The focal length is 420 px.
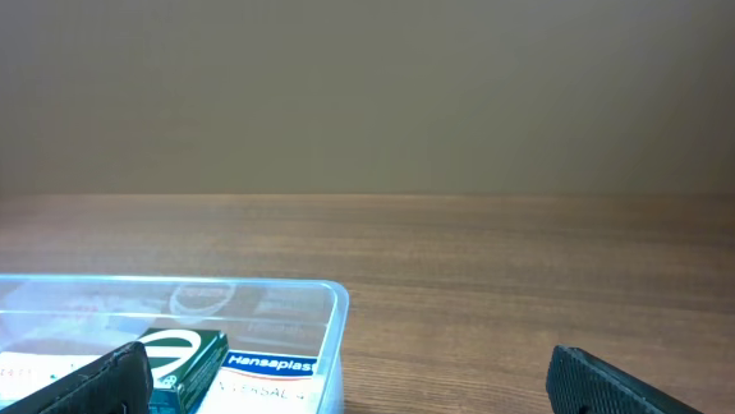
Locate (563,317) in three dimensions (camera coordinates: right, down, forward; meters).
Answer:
(0.174, 0.099, 0.369)

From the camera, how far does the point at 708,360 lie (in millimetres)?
314

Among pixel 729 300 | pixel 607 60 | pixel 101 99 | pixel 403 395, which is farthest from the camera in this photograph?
pixel 101 99

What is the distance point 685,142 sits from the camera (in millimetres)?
530

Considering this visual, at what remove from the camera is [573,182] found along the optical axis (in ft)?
1.914

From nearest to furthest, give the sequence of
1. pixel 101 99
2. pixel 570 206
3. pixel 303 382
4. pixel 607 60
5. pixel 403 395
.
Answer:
pixel 303 382
pixel 403 395
pixel 607 60
pixel 570 206
pixel 101 99

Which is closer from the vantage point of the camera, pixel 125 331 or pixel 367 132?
pixel 125 331

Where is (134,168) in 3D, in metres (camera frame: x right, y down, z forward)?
(-0.409, -0.068, 0.719)

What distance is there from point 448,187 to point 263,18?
1.151ft

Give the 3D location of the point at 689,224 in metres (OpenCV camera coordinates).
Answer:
(0.384, 0.021, 0.496)

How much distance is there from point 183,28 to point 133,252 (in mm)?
322

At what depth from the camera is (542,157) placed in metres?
0.576

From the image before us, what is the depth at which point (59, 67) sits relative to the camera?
65.5cm

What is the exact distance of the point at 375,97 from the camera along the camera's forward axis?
1.909ft

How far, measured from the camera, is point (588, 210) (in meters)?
0.549

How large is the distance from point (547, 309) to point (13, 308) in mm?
452

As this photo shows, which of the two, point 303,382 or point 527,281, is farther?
point 527,281

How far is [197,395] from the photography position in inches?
10.22

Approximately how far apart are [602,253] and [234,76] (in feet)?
1.758

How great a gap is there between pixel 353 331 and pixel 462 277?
133 millimetres

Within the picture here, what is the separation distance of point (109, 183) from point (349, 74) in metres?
0.500

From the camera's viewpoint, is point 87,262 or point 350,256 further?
point 87,262

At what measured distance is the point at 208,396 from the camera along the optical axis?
0.853ft
